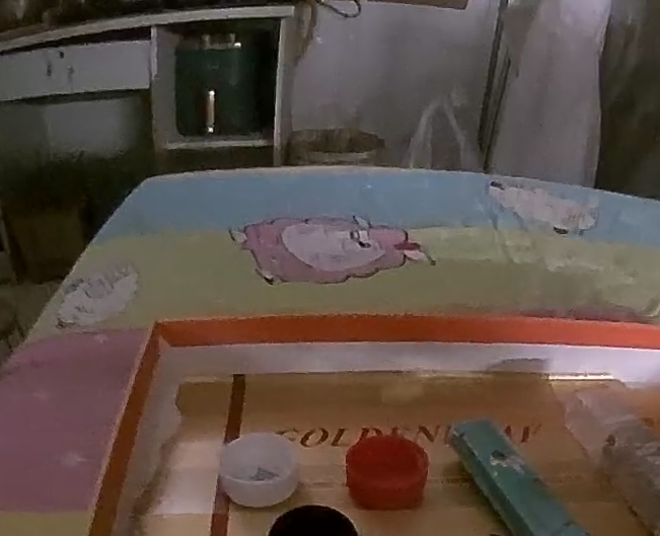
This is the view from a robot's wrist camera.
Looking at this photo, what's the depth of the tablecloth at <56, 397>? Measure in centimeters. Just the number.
27.8
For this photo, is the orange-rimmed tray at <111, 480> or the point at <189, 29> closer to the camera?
orange-rimmed tray at <111, 480>
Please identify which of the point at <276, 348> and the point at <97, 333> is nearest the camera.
point at <276, 348>
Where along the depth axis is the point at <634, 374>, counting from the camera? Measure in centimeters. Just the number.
28.5
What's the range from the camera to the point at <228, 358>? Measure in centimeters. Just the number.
28.2
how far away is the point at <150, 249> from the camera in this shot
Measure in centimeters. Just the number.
42.6
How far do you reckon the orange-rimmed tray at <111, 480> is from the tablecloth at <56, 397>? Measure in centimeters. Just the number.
10.0
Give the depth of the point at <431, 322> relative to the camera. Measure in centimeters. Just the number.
27.8
